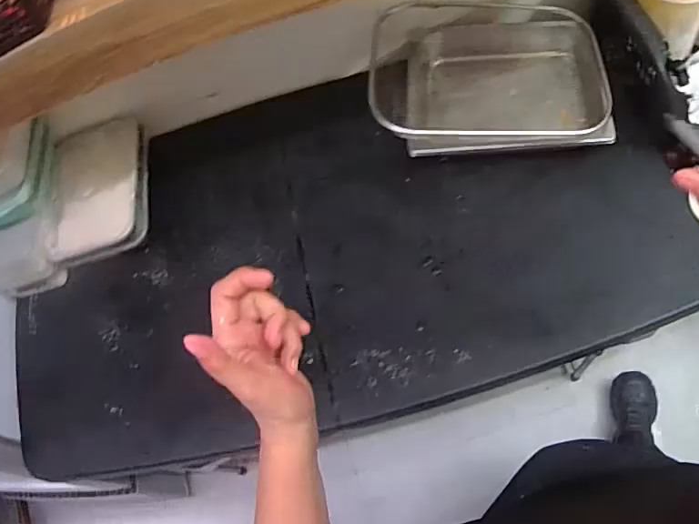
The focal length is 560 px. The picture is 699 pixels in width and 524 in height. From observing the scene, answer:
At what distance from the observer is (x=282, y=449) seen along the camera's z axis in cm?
39.3

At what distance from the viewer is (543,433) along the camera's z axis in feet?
4.484

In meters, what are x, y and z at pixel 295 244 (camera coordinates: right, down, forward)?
(-0.086, -0.027, 0.895)

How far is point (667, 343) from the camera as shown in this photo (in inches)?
49.85

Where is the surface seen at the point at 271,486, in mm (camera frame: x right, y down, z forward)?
(-67, 170, 402)

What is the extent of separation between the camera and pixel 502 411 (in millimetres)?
1408

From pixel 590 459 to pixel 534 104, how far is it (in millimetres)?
621

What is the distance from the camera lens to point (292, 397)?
0.390 meters

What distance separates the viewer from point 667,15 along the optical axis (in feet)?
2.405

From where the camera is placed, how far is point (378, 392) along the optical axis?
77.3cm

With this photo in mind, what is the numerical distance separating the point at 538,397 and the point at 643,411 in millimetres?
282

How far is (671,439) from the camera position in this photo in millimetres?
1247

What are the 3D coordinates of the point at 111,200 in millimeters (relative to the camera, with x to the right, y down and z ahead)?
(-419, -90, 908)

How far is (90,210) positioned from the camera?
91.6cm

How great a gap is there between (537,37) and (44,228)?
37.15 inches
